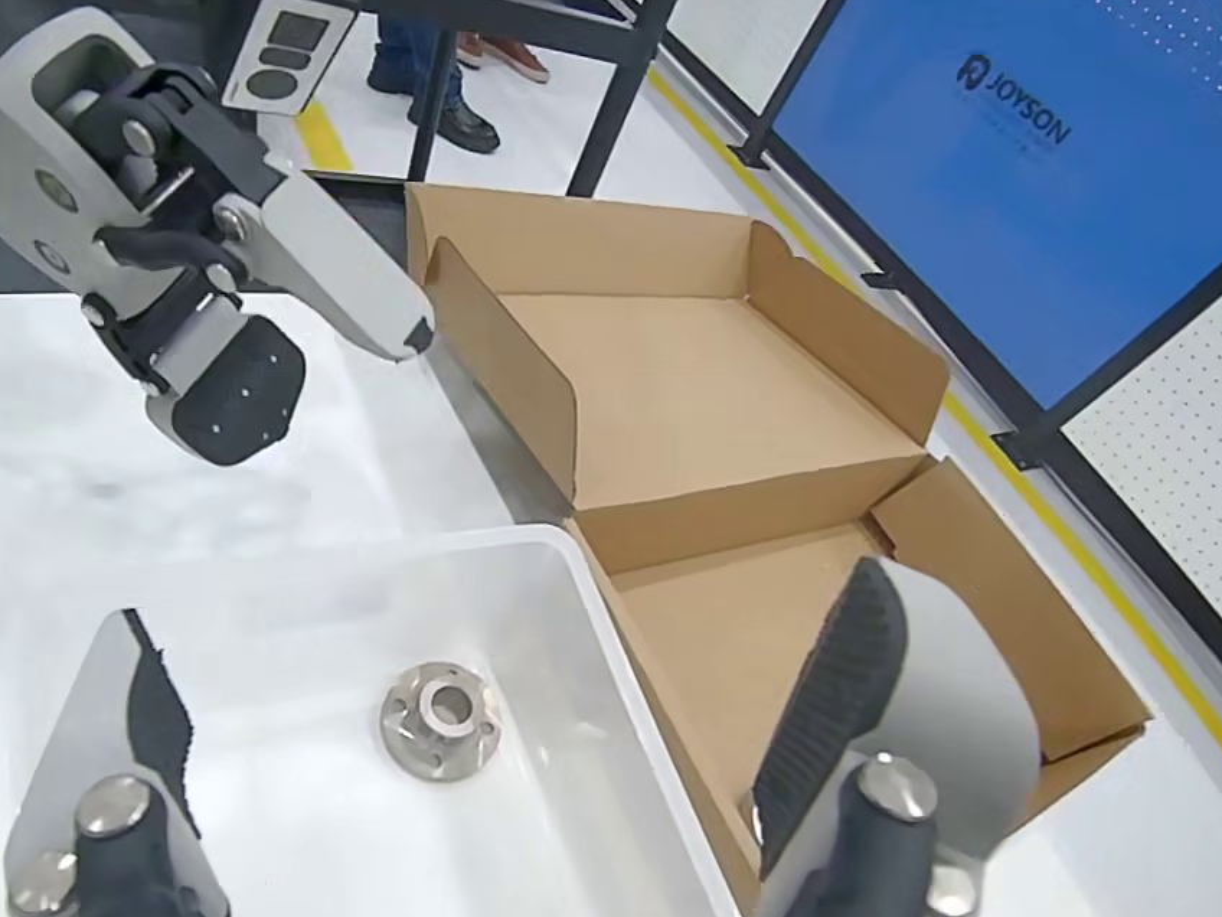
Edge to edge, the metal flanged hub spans 51 mm.
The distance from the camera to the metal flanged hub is 317 mm.
